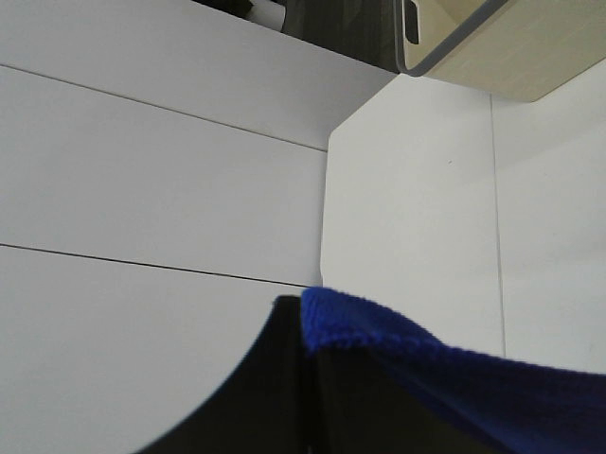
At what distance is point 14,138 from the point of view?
3.291ft

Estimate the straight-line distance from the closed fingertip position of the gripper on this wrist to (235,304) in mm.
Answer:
1017

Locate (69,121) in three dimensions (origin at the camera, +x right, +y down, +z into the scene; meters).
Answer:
(-0.522, -0.191, 1.061)

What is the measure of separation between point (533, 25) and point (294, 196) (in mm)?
795

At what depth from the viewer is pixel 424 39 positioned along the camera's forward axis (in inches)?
27.17

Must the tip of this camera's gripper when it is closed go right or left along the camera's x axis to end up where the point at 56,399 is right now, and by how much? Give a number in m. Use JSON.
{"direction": "left", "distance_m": 0.467}

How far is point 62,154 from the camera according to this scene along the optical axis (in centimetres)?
103.5

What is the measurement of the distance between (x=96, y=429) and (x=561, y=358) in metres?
0.83

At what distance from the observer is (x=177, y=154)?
3.768 ft

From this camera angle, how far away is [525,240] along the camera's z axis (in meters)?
0.66

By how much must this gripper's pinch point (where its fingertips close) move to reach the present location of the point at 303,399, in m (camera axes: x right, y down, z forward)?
(0.001, 0.010, -0.020)

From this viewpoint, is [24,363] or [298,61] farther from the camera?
[298,61]

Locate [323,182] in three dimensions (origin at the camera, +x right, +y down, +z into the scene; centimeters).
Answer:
(6.2, -6.9, 131.2)

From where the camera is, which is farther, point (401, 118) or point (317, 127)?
point (317, 127)

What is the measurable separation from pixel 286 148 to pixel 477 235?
26.10 inches

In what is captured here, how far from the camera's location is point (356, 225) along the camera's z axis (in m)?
1.12

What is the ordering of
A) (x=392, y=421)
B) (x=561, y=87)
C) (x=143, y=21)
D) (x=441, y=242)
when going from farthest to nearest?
(x=143, y=21), (x=441, y=242), (x=561, y=87), (x=392, y=421)

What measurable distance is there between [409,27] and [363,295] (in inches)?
22.47

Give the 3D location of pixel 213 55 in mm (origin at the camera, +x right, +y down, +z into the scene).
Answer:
(-237, -408, 1267)

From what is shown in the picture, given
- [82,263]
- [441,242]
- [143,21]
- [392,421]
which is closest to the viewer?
[392,421]

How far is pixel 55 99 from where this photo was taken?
3.483ft

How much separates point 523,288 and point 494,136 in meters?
0.25

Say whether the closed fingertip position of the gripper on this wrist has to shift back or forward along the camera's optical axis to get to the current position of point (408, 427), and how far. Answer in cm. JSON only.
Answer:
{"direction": "back", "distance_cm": 5.7}

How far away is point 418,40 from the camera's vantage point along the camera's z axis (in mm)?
685

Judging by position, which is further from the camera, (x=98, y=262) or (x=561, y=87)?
(x=98, y=262)

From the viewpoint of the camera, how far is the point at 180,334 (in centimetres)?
103.1

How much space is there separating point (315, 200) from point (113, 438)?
720 mm
